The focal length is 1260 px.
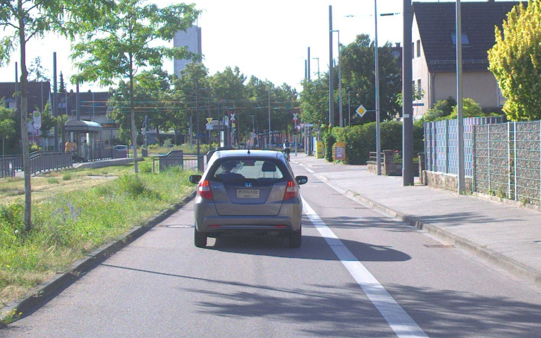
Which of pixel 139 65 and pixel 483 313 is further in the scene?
pixel 139 65

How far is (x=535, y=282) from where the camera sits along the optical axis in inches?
595

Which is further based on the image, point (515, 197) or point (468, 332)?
point (515, 197)

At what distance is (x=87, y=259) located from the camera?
53.6 ft

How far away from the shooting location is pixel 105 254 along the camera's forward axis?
17.5m

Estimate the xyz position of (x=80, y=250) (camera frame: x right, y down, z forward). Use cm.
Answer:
(-256, 109, 1710)

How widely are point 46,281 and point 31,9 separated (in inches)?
222

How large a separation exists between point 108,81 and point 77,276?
64.3 feet

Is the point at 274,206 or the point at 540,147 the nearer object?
the point at 274,206

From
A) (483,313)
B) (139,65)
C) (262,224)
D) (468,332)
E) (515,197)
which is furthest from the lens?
(139,65)

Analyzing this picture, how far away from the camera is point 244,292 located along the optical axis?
45.4ft

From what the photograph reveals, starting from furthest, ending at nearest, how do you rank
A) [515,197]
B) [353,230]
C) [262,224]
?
[515,197] → [353,230] → [262,224]

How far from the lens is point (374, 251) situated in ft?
63.2

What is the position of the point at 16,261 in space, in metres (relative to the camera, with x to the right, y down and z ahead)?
(-3.05, 1.10, 15.22)

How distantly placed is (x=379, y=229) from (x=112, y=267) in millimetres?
8901

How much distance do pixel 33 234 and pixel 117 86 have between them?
1716 centimetres

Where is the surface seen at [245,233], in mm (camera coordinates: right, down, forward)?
(-359, 937, 18551)

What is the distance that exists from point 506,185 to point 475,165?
10.1 ft

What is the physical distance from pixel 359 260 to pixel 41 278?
5.66 m

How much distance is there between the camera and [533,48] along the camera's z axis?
30773mm

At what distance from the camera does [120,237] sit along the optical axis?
19446 mm

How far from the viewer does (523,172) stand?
28.7 metres

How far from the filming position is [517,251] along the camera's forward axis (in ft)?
58.2
